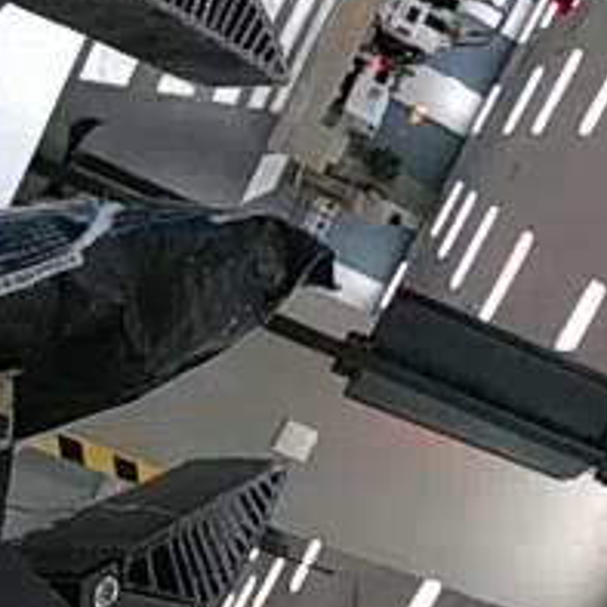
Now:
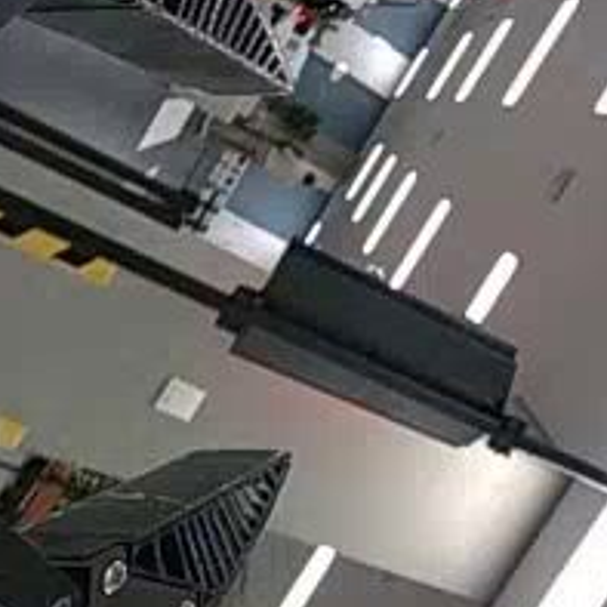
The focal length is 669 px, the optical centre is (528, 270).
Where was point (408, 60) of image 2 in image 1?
[482, 97]
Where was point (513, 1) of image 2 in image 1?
[581, 31]
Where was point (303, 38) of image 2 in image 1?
[384, 86]
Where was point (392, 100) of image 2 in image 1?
[469, 137]
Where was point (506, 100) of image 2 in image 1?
[582, 129]
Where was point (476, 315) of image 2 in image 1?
[566, 345]
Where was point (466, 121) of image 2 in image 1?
[543, 153]
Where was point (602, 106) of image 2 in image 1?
out of view
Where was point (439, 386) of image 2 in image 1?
[543, 421]
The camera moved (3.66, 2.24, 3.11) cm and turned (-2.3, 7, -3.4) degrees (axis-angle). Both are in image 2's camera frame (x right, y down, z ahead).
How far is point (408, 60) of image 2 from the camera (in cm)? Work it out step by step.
In image 1: (482, 97)
Lens distortion: small
Corrected for the turn = (482, 97) rotated by (2.3, -7, 3.4) degrees = (409, 60)
Disparity in x = 409 - 408 = 1 px, too small to triangulate
Depth: about 1030.4 cm
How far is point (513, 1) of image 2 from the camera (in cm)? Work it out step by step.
In image 1: (581, 31)
Lens distortion: small
Corrected for the turn = (581, 31) rotated by (2.3, -7, 3.4) degrees = (514, 2)
Disparity in x = 514 - 513 = 1 px, too small to triangulate
Depth: about 840.6 cm
